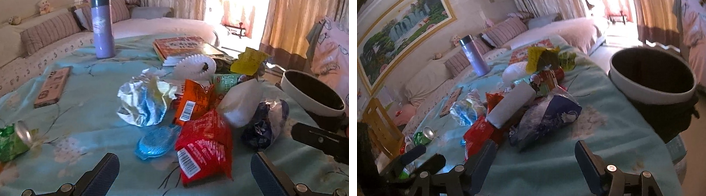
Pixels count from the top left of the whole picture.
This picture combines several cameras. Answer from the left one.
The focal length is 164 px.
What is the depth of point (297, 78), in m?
0.389
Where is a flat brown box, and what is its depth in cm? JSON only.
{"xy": [53, 88], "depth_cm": 28.9}
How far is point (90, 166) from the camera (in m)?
0.166
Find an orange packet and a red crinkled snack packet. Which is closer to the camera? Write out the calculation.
Orange packet: pixel (194, 102), depth ≈ 22.5 cm
Red crinkled snack packet: pixel (204, 145), depth ≈ 16.7 cm
Compare the depths: 16.7 < 22.5
Closer: red crinkled snack packet
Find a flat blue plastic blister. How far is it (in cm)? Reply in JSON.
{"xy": [155, 144], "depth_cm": 18.9}
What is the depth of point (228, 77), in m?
0.259
